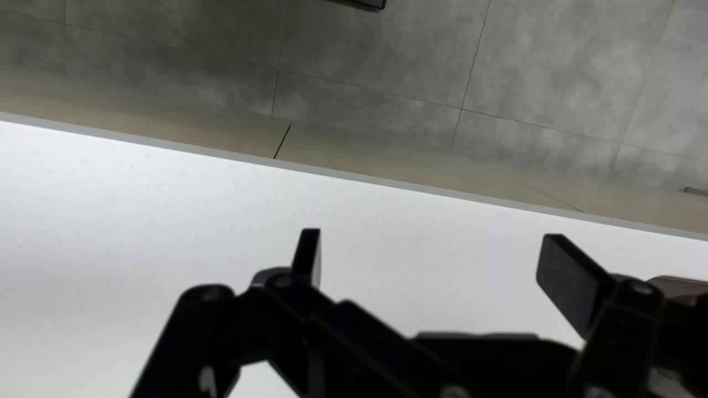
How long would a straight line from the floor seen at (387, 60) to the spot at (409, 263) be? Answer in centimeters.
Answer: It's about 68.7 cm.
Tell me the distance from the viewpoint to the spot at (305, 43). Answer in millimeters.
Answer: It's 999 mm away.
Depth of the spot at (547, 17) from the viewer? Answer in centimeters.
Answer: About 102.8 cm.
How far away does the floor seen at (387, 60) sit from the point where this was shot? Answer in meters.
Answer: Around 1.026 m.
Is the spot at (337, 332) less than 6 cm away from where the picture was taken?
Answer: no
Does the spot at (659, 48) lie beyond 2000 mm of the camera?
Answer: no
